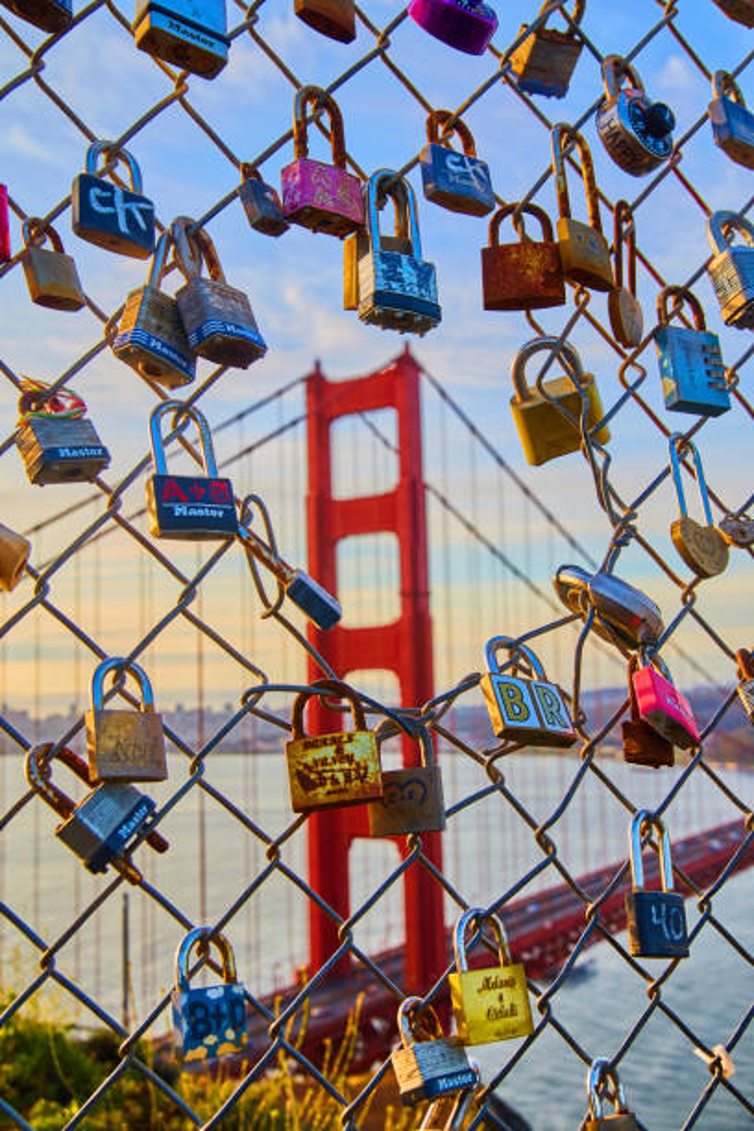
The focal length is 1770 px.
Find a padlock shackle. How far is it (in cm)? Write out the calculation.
Location: (586, 174)
Edges: (560, 122), (599, 233)
Span in the image = √((599 - 560)² + (233 - 122)²) = 118 px
Real span ≈ 5.4 cm
Depth = focal length · real span / span in the image = 1770 · 5.4 / 118 = 81.0 cm
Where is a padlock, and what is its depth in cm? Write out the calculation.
Location: (575, 231)
Edges: (562, 122), (592, 289)
Span in the image = √((592 - 562)² + (289 - 122)²) = 170 px
Real span ≈ 7.3 cm
Depth = focal length · real span / span in the image = 1770 · 7.3 / 170 = 76.0 cm
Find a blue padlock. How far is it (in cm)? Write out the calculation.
Location: (690, 361)
Edges: (669, 287), (705, 414)
Span in the image = √((705 - 669)² + (414 - 287)²) = 132 px
Real span ≈ 6.1 cm
Depth = focal length · real span / span in the image = 1770 · 6.1 / 132 = 81.8 cm
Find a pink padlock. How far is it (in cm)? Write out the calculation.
Location: (318, 178)
Edges: (309, 87), (329, 233)
Span in the image = √((329 - 309)² + (233 - 87)²) = 147 px
Real span ≈ 5.8 cm
Depth = focal length · real span / span in the image = 1770 · 5.8 / 147 = 69.8 cm
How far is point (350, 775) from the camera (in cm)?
66.1
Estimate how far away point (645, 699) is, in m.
0.74
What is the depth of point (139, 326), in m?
0.65
